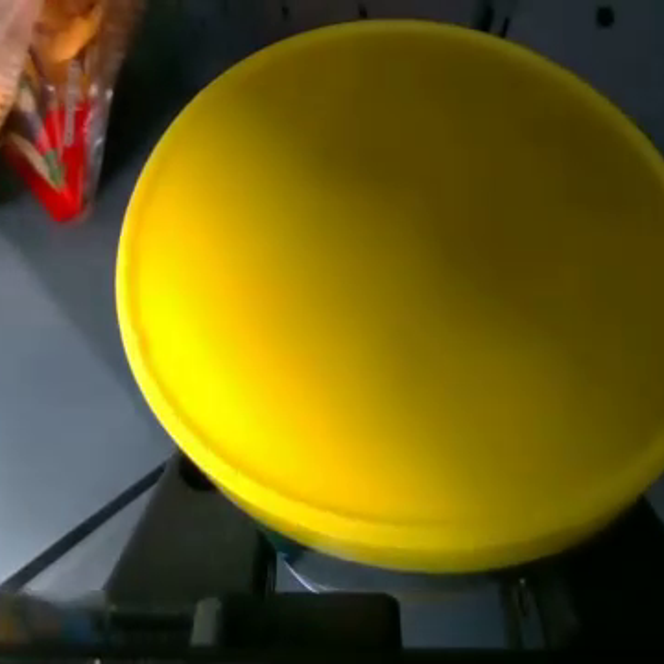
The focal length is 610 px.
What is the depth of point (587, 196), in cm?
7.3
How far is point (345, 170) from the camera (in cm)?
7.4
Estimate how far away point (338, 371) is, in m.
0.065
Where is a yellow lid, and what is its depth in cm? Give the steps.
Location: (419, 292)
Opposite edges: (207, 87), (625, 504)
Apparent size = sqrt((625 - 207)^2 + (504 - 87)^2) = 590 px
True size ≈ 6.9 cm
Depth = focal length * true size / apparent size = 610 * 6.9 / 590 = 7.1 cm
